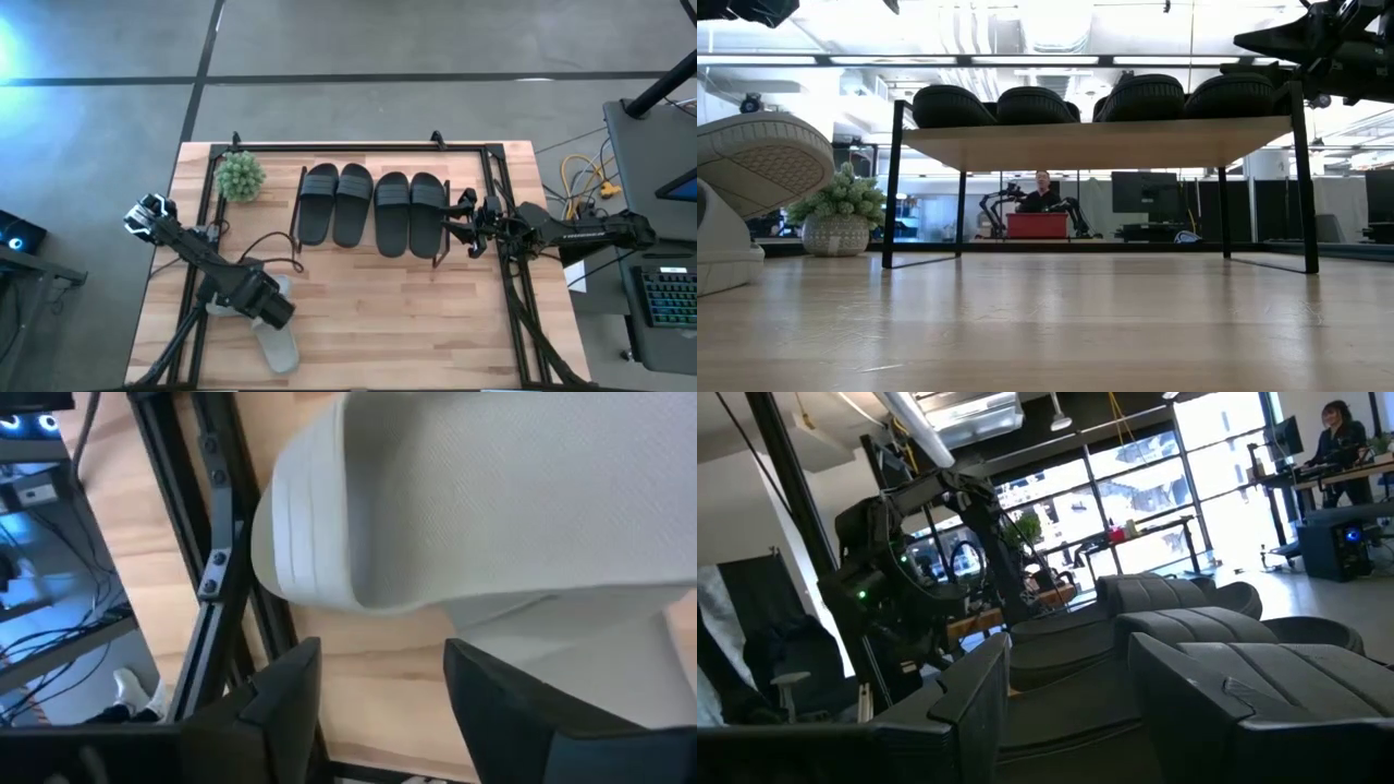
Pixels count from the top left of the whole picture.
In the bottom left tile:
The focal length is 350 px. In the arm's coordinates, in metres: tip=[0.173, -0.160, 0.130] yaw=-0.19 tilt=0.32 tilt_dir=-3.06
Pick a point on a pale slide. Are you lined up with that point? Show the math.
Pale slide: pixel (478, 501)
Going straight down, the gripper lands at: (415, 577)
Gap right in the image: about 0.023 m
Gap up in the image: about 0.036 m
Image right, in the arm's axes = (cos(yaw), sin(yaw)) = (cos(-0.19), sin(-0.19)) = (0.982, -0.189)
Image up, in the arm's axes = (-sin(yaw), cos(yaw)) = (0.189, 0.982)
Move = gap right * image right + gap up * image up = 0.023 * (0.982, -0.189) + 0.036 * (0.189, 0.982) = (0.029, 0.031) m
Target = tip + move = (0.173, -0.160) + (0.029, 0.031) = (0.202, -0.129) m
Length of the move = sqrt(0.029^2 + 0.031^2) = 0.042 m
Lined up (within 0.02 m)? 0.042 >= 0.02, so no
